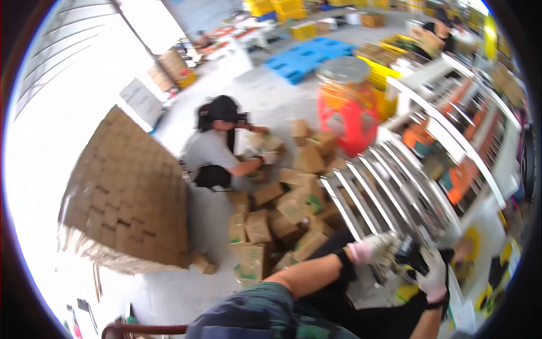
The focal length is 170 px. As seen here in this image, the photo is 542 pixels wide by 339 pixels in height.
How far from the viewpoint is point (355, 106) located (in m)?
0.89

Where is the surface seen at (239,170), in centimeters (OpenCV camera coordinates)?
(-21.4, 4.0, 107.8)

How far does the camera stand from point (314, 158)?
3.366 feet

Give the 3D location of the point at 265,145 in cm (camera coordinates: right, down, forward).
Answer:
(-6.5, -15.0, 140.7)

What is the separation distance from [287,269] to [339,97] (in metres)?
0.94

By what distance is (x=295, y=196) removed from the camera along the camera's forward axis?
79.5 centimetres

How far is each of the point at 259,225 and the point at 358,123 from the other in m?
0.87

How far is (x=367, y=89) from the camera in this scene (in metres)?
0.85

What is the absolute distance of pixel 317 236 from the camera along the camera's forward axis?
0.66 meters

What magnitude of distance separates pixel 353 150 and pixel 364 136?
13.3cm

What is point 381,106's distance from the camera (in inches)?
47.61

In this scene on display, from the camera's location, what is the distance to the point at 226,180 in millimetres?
1300

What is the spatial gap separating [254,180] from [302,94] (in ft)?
3.77

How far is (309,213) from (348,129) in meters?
0.59

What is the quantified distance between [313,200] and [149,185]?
45.21 inches

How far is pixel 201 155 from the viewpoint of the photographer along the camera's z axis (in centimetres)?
107.4

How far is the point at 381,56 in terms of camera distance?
1.28 m

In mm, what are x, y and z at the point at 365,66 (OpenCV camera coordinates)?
(547, -586, 809)
